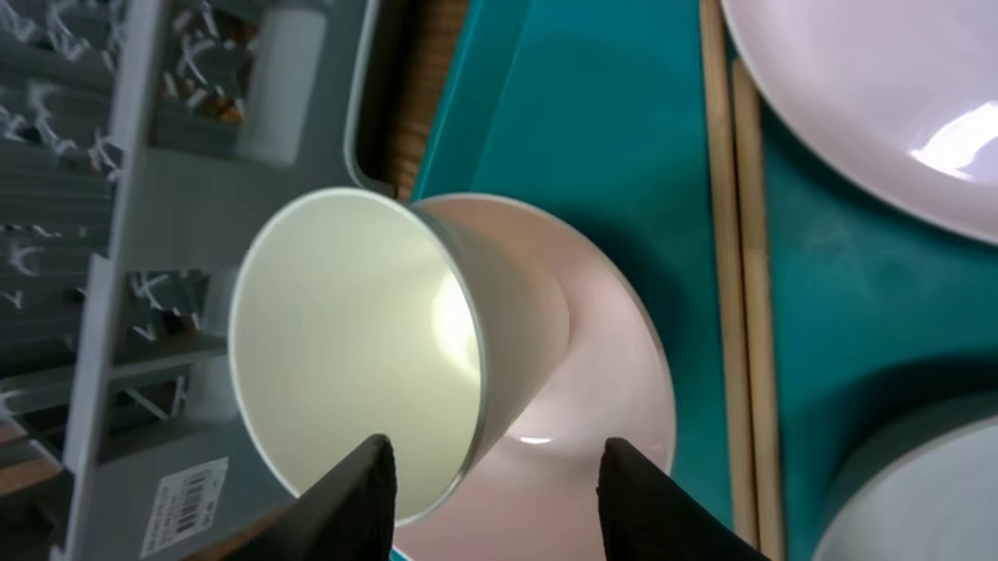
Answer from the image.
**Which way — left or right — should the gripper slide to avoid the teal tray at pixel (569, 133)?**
left

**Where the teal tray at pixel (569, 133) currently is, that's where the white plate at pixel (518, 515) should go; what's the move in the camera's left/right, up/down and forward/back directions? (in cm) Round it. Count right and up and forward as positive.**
2, 13, 2

